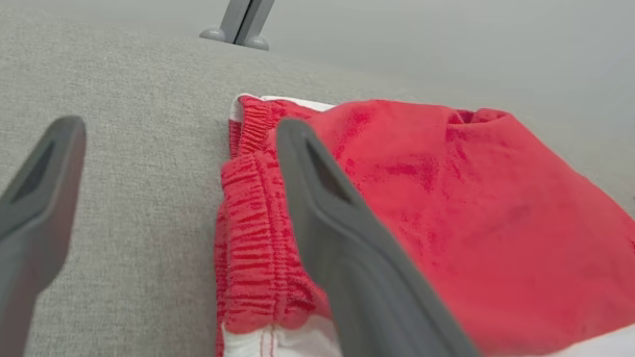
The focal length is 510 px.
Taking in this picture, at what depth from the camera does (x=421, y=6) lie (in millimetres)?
808

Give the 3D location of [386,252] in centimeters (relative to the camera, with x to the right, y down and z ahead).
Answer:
(0.9, 1.0, 7.7)

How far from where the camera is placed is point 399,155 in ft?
0.89

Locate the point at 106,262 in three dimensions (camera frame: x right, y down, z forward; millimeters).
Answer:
(-85, 35, 207)

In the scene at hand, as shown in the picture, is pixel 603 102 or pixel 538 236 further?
pixel 603 102

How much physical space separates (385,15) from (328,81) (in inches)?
16.56

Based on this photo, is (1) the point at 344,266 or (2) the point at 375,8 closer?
(1) the point at 344,266

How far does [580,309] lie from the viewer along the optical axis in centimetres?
29.1

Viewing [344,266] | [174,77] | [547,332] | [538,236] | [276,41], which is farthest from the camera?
[276,41]

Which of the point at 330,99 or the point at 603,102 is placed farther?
the point at 603,102

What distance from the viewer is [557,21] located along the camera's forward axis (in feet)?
3.02

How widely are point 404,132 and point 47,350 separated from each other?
7.56 inches

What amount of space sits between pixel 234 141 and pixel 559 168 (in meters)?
0.18

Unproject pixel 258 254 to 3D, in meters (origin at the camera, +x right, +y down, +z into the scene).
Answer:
(-0.019, 0.024, 0.170)

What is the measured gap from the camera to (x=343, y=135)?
10.57 inches

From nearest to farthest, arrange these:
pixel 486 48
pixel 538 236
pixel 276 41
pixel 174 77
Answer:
pixel 538 236 < pixel 174 77 < pixel 276 41 < pixel 486 48

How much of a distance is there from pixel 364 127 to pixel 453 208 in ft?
0.19

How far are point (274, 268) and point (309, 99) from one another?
0.23 m

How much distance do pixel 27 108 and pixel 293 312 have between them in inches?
7.19

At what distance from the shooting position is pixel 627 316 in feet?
1.02

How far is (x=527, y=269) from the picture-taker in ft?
0.94

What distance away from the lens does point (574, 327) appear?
281 millimetres

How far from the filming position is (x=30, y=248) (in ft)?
0.23
